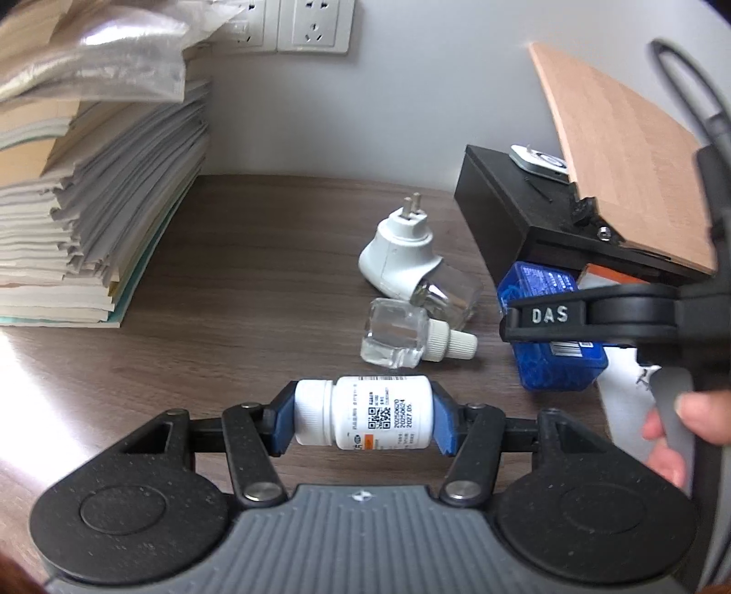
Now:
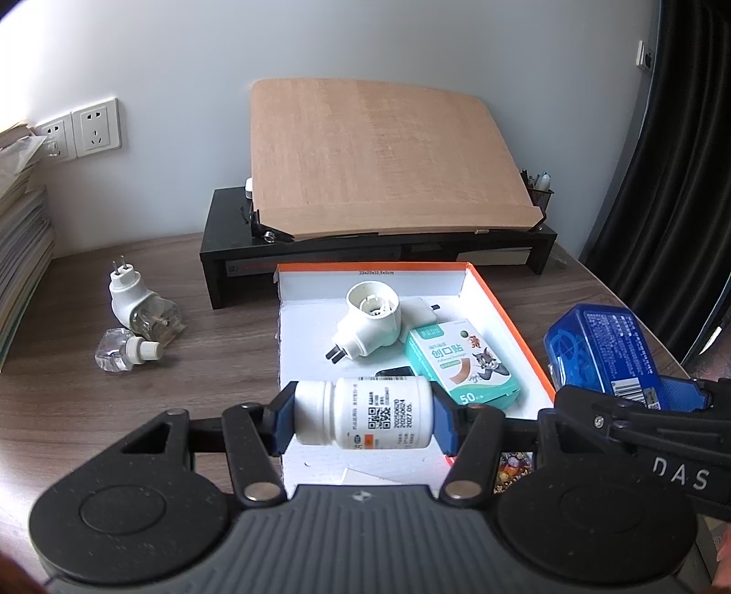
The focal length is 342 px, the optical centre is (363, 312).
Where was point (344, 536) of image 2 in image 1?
on the gripper
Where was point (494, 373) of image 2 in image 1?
out of view
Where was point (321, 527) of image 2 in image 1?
on the gripper
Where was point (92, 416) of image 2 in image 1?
hidden
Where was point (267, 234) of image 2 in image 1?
[603, 230]
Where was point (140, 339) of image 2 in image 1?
[447, 327]
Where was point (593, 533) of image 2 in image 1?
on the gripper
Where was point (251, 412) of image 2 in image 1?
on the gripper
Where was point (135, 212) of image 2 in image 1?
[344, 142]
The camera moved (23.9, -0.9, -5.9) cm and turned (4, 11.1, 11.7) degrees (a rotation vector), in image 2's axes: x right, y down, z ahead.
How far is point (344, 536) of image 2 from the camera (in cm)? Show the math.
Same point in image 1: it moves with the camera, so can't triangulate
Depth ≈ 4.8 cm
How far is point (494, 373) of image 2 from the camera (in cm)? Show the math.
Same point in image 1: out of view, so can't triangulate
Depth ≈ 29.2 cm
